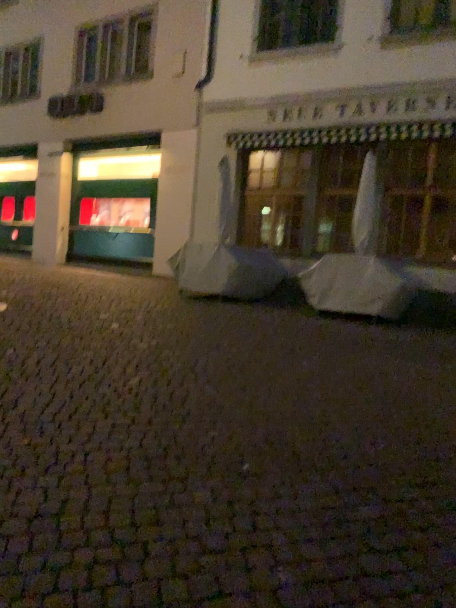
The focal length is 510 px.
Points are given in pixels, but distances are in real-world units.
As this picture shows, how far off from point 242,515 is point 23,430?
1.41 m

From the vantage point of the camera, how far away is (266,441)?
9.92ft

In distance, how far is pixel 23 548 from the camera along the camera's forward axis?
6.23 feet

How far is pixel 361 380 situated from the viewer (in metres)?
4.02

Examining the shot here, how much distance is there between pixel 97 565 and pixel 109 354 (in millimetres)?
2687

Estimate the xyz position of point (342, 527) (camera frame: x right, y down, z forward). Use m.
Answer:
(0.50, 1.00, 2.21)

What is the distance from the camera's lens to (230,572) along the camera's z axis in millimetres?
1849

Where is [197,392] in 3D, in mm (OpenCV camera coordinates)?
(-214, 674, 3607)

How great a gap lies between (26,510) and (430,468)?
6.75ft

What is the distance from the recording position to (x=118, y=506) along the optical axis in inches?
88.6

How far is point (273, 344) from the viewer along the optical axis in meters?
4.62

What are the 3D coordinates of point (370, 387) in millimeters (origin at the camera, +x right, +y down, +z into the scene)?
(1109, 694, 3912)

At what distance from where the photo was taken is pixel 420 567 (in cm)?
192

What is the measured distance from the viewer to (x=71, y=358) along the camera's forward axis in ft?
14.1

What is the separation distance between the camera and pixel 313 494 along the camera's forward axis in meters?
2.49

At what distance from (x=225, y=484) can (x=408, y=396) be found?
1.89m

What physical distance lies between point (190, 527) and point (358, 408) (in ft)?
5.86
